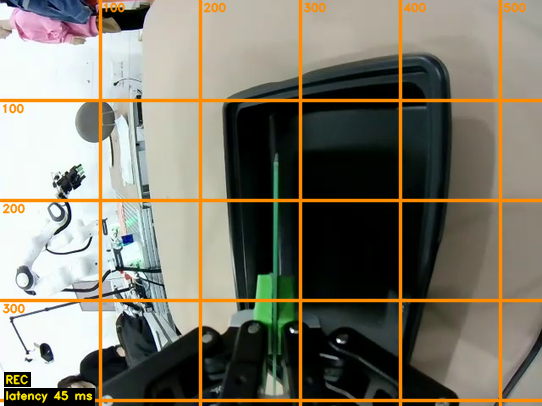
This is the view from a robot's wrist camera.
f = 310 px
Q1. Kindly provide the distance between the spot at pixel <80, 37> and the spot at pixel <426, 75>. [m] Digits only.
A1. 2.23

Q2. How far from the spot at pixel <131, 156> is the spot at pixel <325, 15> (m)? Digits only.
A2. 1.36

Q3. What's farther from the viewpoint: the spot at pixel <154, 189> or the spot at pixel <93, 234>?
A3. spot at pixel <93, 234>

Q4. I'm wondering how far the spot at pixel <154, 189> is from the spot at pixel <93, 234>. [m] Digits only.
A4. 1.98

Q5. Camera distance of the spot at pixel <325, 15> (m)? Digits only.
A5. 0.14

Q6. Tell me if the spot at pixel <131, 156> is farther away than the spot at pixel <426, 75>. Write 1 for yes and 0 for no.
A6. 1

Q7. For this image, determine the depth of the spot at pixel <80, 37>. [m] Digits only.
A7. 1.50

